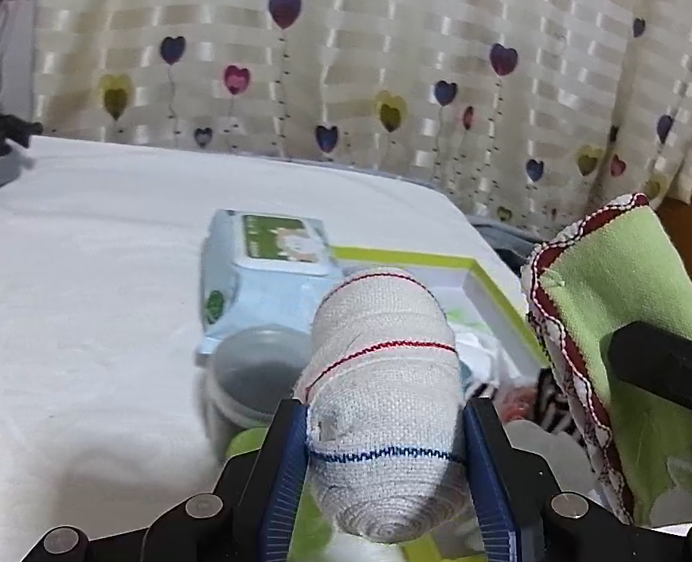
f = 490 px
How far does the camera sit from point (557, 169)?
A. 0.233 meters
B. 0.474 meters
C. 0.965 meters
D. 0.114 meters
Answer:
C
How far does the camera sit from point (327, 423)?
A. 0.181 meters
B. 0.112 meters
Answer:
B
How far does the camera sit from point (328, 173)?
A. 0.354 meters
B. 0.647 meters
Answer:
B
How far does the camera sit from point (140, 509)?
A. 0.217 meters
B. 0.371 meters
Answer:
A
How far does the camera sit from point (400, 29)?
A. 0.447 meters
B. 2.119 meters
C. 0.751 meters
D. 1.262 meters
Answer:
C
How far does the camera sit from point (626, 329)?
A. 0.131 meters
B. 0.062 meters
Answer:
A
